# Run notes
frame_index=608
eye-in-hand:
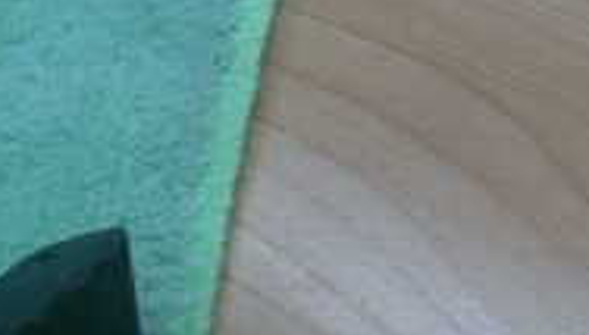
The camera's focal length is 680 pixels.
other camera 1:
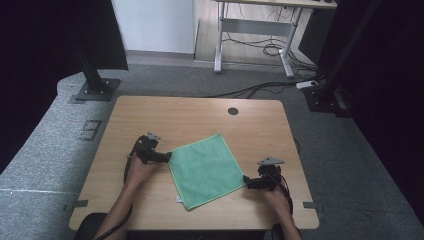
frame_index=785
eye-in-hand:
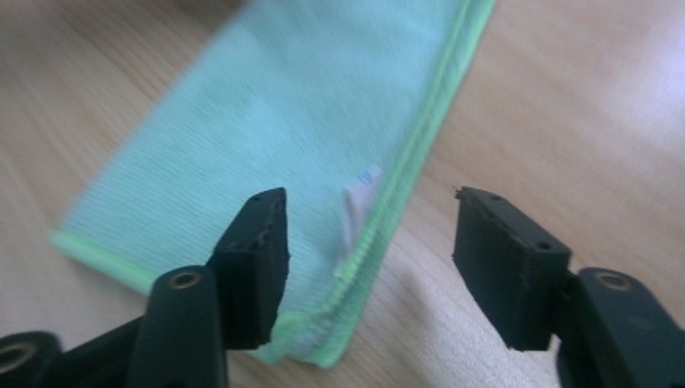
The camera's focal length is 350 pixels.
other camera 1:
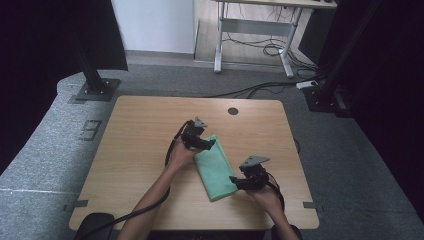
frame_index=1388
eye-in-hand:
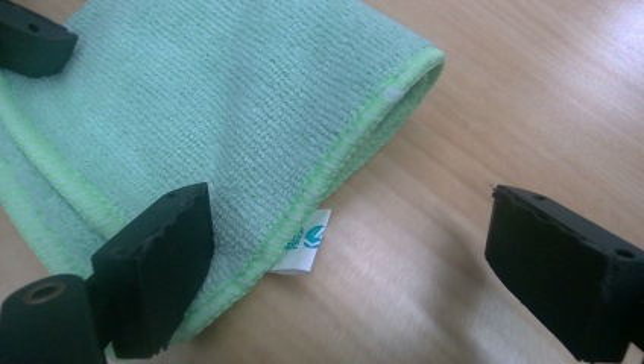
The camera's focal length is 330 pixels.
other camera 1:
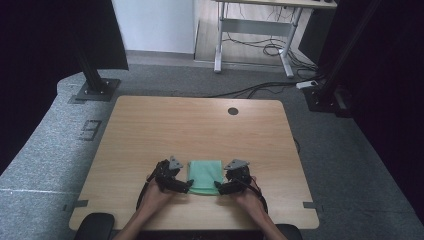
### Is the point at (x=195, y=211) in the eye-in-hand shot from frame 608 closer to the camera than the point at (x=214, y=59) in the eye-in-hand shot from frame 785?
yes

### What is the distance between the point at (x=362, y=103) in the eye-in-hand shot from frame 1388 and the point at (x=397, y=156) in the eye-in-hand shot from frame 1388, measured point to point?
0.040 m

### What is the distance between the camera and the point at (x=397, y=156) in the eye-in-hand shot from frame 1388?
0.121 m

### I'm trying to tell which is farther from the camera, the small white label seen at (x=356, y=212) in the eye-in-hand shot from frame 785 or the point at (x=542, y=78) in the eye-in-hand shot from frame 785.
the point at (x=542, y=78) in the eye-in-hand shot from frame 785

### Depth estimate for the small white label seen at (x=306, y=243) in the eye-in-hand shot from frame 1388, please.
0.097 m

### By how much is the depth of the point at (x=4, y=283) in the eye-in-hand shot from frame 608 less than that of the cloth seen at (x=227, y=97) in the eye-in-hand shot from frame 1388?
0.021 m

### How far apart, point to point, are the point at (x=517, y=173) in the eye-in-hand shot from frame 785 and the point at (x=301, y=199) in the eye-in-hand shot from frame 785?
0.100 m

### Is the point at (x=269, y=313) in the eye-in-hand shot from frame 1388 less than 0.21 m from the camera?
yes

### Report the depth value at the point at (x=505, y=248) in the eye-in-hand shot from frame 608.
0.103 m

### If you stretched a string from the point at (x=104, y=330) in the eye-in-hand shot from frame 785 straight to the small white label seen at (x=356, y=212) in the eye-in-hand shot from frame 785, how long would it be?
0.109 m

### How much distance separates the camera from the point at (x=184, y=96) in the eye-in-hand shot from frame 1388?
0.102 m

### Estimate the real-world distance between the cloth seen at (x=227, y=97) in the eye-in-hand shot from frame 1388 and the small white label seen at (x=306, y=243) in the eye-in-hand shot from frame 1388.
0.049 m

